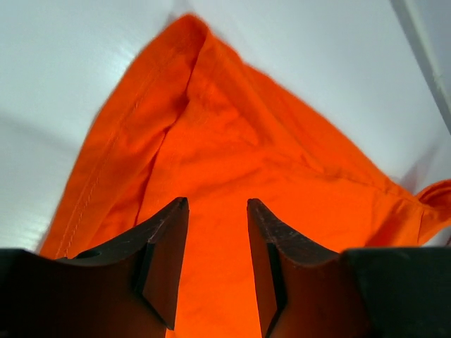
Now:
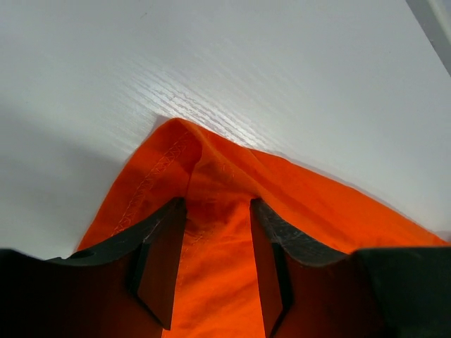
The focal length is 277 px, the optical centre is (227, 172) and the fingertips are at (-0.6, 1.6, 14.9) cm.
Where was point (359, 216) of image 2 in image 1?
[326, 141]
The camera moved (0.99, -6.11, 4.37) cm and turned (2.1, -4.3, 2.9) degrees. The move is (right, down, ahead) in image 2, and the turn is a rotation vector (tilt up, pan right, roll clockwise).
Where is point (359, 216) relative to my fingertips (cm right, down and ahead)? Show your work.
In image 1: (326, 141)
Lens distortion: small
With the camera's turn undone = (326, 141) rotated by (-2.1, 4.3, -2.9) degrees = (348, 145)
Disparity in y = 145 − 216 = -71 px
Pixels from centre = 145 − 172 = -27 px
Depth = (focal length × move down − pixels from centre × move ahead) ÷ disparity = (277 × (-6.11) − (-27) × 4.37) ÷ (-71) = (-1692.47 − (-117.99)) ÷ (-71) = -1574.48 ÷ (-71) = 22.2 cm
Right of the camera ≈ 10.7 cm
Down from the camera ≈ 3.5 cm
Offset = (right, down, depth) − fingertips = (10.7, 3.5, 22.2) − (-0.6, 1.6, 14.9) = (11.3, 1.9, 7.3) cm
Between the fingers? no
